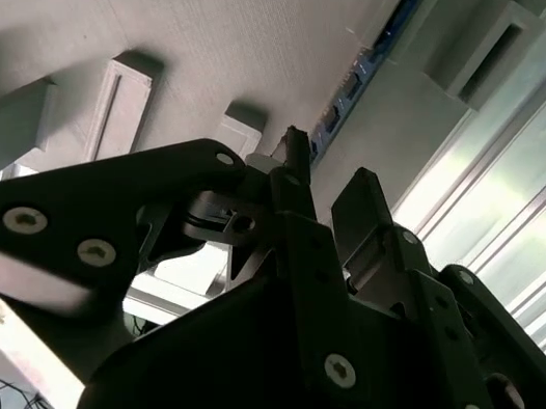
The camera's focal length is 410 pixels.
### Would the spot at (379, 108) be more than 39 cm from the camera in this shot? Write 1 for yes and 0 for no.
0

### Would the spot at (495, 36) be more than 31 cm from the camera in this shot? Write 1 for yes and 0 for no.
0

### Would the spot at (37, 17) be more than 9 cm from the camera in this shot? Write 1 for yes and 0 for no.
1

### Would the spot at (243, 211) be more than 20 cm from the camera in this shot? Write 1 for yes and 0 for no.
0

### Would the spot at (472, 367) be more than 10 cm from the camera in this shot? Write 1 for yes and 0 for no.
0

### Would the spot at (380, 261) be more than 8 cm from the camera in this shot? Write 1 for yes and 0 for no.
1

